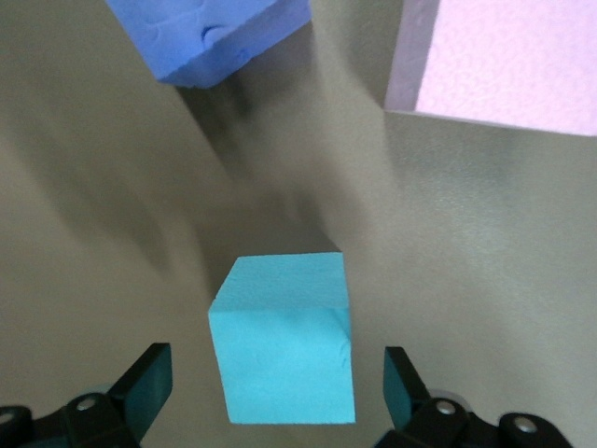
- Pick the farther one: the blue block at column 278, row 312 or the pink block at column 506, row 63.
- the blue block
